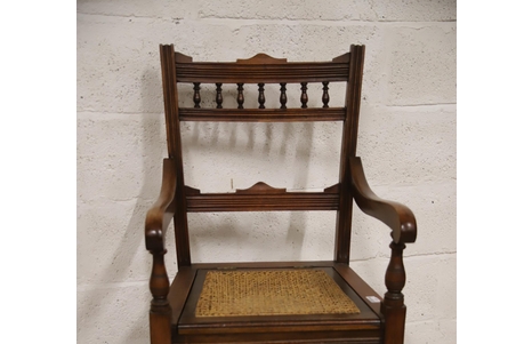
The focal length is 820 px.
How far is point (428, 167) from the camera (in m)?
2.677
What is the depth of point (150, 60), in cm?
234.3
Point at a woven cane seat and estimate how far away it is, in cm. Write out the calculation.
Pixel: (272, 294)
Edges: (200, 294), (353, 302)
Span in the image = √((353 − 200)² + (302 − 294)²) = 153 px
Actual span ≈ 39.2 cm
Distance = focal length × actual span / span in the image = 820 × 39.2 / 153 = 210.1 cm
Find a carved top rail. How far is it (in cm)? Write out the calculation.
Pixel: (260, 71)
Edges: (176, 71), (347, 71)
Span in the image = 347 − 176 = 171 px
Actual span ≈ 46.1 cm
Distance = focal length × actual span / span in the image = 820 × 46.1 / 171 = 221.1 cm
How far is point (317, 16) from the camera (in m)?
2.429
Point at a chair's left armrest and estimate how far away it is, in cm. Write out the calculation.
Pixel: (161, 209)
Edges: (151, 252), (172, 159)
Span in the image = √((172 − 151)² + (252 − 159)²) = 95 px
Actual span ≈ 21.6 cm
Distance = focal length × actual span / span in the image = 820 × 21.6 / 95 = 186.4 cm
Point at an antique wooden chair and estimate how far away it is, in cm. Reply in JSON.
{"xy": [272, 303], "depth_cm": 203.8}
